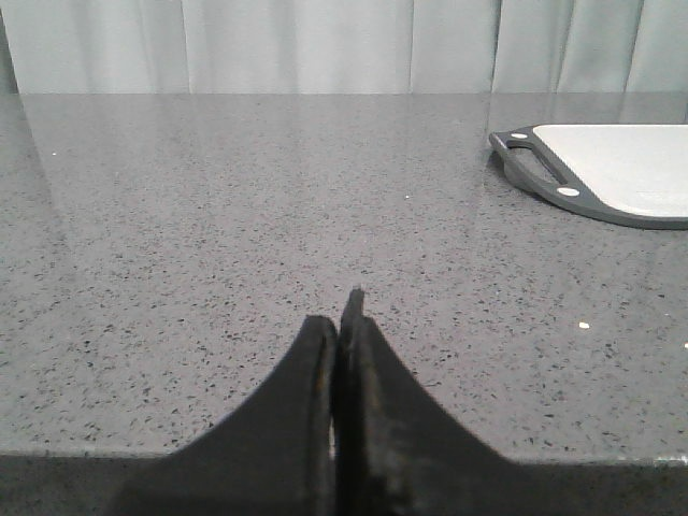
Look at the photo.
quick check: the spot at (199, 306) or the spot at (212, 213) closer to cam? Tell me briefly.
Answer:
The spot at (199, 306) is closer.
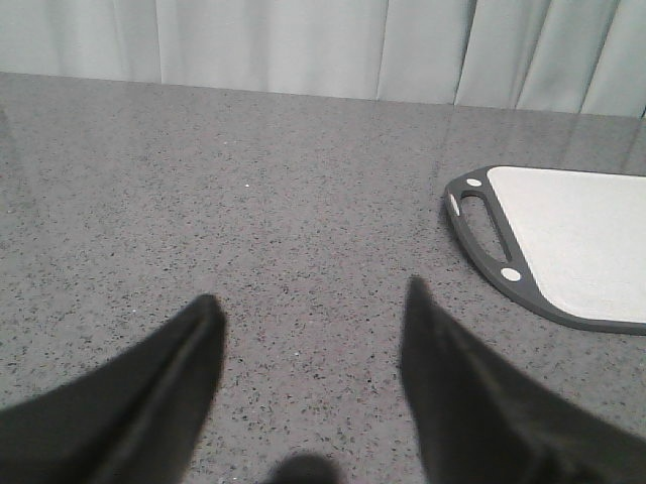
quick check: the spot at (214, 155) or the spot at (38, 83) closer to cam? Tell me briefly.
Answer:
The spot at (214, 155) is closer.
